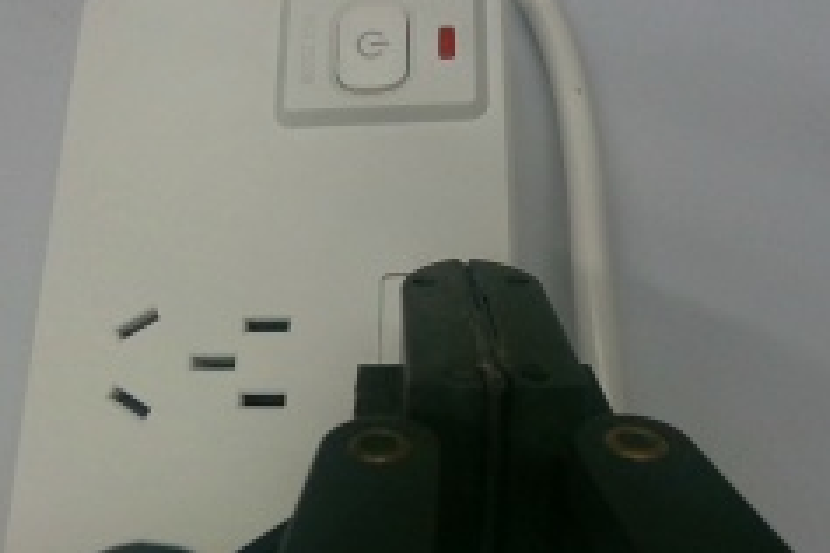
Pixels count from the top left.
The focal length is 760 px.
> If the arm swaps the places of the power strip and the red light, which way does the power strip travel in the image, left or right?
Right.
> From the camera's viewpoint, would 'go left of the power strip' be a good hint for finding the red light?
No.
